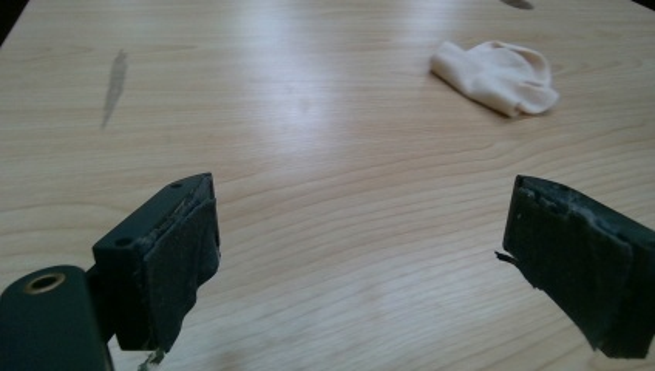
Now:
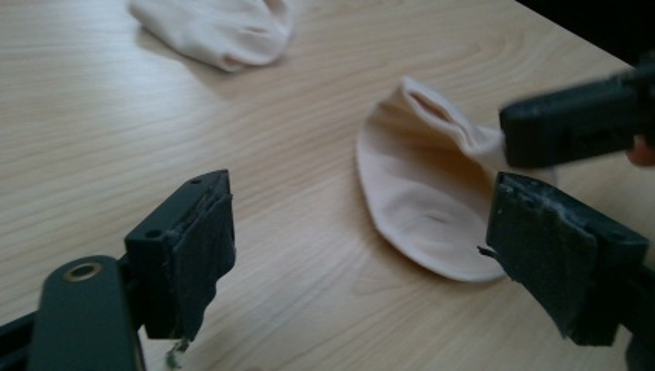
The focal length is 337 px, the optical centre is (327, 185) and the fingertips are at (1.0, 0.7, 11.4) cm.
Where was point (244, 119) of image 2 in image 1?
[534, 158]
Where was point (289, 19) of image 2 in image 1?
[547, 75]
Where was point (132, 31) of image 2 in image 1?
[425, 75]
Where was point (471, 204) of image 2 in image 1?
out of view
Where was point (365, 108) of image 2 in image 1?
[636, 164]
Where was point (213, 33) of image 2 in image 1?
[499, 83]
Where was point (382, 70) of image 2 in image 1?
[640, 130]
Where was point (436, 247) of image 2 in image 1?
out of view
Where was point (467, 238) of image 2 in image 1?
out of view
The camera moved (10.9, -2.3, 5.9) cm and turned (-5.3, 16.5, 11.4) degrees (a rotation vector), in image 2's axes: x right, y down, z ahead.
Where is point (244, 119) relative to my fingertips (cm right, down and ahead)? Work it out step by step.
Same point in image 1: (534, 158)
Lens distortion: small
Without the rotation = (534, 158) rotated by (5.3, -16.5, -11.4) degrees = (409, 104)
Parallax in x = 409 - 244 = 165 px
Pixels from centre = 409 - 327 = 82 px
Depth = (focal length * move right - pixels from centre * move ahead) / parallax = (337 * 10.9 - 82 * 5.9) / 165 = (3673.3 - 483.8) / 165 = 3189.5 / 165 = 19.3 cm
Right of the camera = (x - centre x) * depth / focal length = (244 - 327) * 19.3 / 337 = -4.8 cm
Down from the camera = (y - centre y) * depth / focal length = (119 - 185) * 19.3 / 337 = -3.8 cm
From the fingertips = (right, down, depth) - fingertips = (-4.8, -3.8, 19.3) - (1.0, 0.7, 11.4) = (-5.8, -4.5, 7.9) cm
Would closing now pinch that exact spot? no
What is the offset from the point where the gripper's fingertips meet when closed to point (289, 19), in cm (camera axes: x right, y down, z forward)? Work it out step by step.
Same point in image 1: (547, 75)
Lens distortion: small
Without the rotation = (547, 75) rotated by (5.3, -16.5, -11.4) degrees = (408, 26)
Parallax in x = 408 - 289 = 119 px
Pixels from centre = 408 - 327 = 81 px
Depth = (focal length * move right - pixels from centre * move ahead) / parallax = (337 * 10.9 - 81 * 5.9) / 119 = (3673.3 - 477.9) / 119 = 3195.4 / 119 = 26.9 cm
Right of the camera: about -3.1 cm
Down from the camera: about -13.4 cm
From the fingertips = (right, down, depth) - fingertips = (-3.1, -13.4, 26.9) - (1.0, 0.7, 11.4) = (-4.1, -14.1, 15.5) cm
Would closing now pinch that exact spot? no
